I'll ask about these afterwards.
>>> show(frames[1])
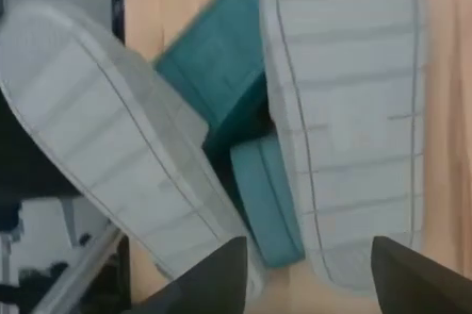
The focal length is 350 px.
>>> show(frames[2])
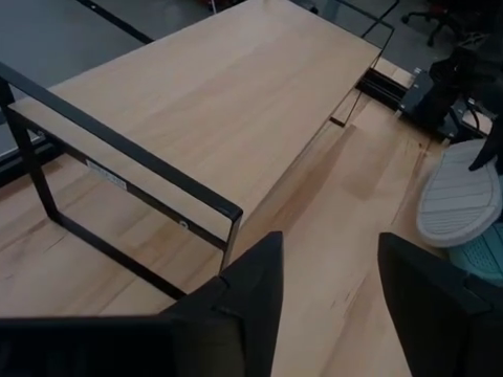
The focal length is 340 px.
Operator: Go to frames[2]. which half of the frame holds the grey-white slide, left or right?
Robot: Right
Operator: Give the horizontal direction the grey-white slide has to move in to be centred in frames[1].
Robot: Left
